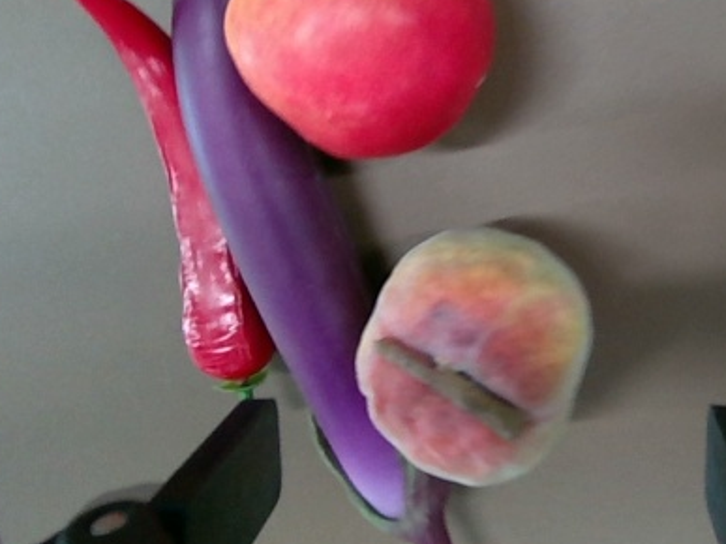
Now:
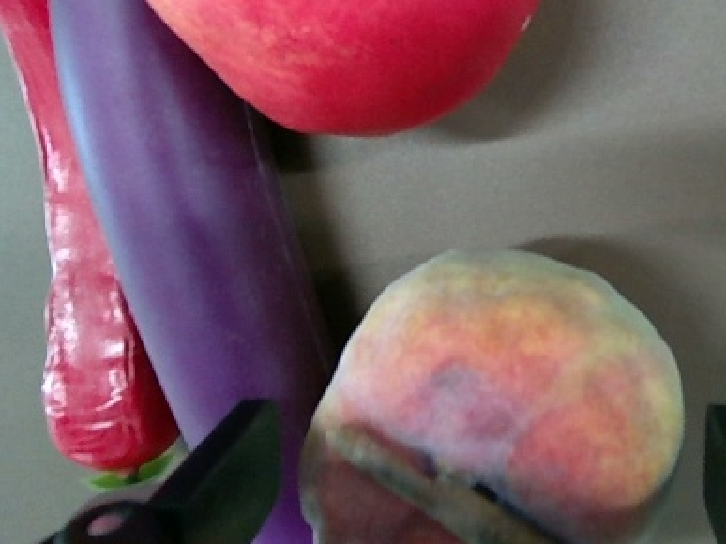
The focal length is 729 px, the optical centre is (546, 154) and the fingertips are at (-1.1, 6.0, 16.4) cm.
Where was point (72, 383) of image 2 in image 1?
[202, 323]
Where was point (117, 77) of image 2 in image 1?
[225, 128]
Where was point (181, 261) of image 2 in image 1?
[272, 241]
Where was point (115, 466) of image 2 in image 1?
[234, 376]
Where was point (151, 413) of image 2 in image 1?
[256, 340]
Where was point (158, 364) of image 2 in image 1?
[261, 307]
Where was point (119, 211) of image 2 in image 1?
[232, 211]
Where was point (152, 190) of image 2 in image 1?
[252, 197]
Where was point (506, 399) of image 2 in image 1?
[473, 324]
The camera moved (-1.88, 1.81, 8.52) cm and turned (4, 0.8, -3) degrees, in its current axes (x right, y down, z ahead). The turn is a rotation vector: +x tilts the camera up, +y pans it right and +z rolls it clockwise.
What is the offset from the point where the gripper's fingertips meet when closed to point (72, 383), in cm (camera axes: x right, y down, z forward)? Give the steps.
Match in image 1: (202, 323)
Lens distortion: small
Corrected for the turn = (202, 323) rotated by (-4, -0.8, 3) degrees = (173, 360)
Disparity in x = 173 - 72 = 101 px
Pixels from centre = 173 - 546 = -373 px
Depth = (focal length × move right - pixels from centre × move ahead) / disparity = (729 × (-1.88) - (-373) × 8.52) / 101 = (-1370.52 - (-3177.96)) / 101 = 1807.44 / 101 = 17.9 cm
Right of the camera ≈ -11.8 cm
Down from the camera ≈ 5.7 cm
Offset = (right, down, depth) - fingertips = (-11.8, 5.7, 17.9) - (-1.1, 6.0, 16.4) = (-10.7, -0.3, 1.5) cm
Is that point where the fingertips would close? no
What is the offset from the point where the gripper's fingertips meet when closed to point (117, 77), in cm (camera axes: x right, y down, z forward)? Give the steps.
Match in image 1: (225, 128)
Lens distortion: small
Corrected for the turn = (225, 128) rotated by (-4, -0.8, 3) degrees = (214, 162)
Disparity in x = 214 - 117 = 97 px
Pixels from centre = 214 - 546 = -332 px
Depth = (focal length × move right - pixels from centre × move ahead) / disparity = (729 × (-1.88) - (-332) × 8.52) / 97 = (-1370.52 - (-2828.64)) / 97 = 1458.12 / 97 = 15.0 cm
Right of the camera = (x - centre x) × depth / focal length = (117 - 546) × 15.0 / 729 = -8.8 cm
Down from the camera = (y - centre y) × depth / focal length = (77 - 154) × 15.0 / 729 = -1.6 cm
Offset = (right, down, depth) - fingertips = (-8.8, -1.6, 15.0) - (-1.1, 6.0, 16.4) = (-7.7, -7.6, -1.4) cm
Is that point where the fingertips would close? no
